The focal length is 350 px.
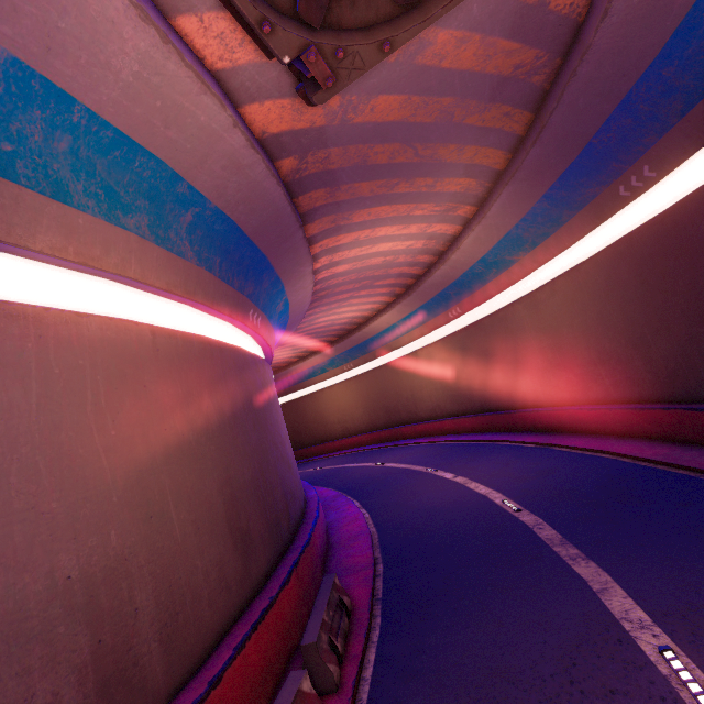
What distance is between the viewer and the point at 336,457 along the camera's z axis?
125ft

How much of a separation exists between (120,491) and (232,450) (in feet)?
10.9

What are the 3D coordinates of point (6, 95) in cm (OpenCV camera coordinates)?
(-462, -343, 470)

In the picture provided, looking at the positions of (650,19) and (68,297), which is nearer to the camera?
(68,297)

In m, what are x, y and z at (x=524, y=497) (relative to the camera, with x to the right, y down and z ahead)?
(6.01, 5.09, 12.30)

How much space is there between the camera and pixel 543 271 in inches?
706

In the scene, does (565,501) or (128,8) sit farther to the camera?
(565,501)

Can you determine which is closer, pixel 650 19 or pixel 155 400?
pixel 155 400

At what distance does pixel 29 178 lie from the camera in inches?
206

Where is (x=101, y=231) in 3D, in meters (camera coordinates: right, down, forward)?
(-4.50, -2.17, 6.33)

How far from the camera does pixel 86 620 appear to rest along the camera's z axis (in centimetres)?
471

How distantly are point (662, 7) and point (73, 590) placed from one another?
14536mm

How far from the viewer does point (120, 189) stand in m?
6.49

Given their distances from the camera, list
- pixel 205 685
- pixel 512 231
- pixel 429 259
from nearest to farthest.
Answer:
pixel 205 685
pixel 512 231
pixel 429 259

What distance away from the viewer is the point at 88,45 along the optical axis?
16.2 ft

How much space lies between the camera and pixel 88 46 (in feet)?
16.2

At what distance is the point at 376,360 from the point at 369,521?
2281 centimetres

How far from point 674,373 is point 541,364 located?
7152mm

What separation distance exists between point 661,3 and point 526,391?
58.0 feet

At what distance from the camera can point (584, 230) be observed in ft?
46.1

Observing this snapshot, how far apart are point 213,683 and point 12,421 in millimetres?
4921

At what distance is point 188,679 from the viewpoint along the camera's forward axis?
571 centimetres

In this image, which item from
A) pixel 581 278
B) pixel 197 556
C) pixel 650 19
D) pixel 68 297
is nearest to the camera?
pixel 68 297
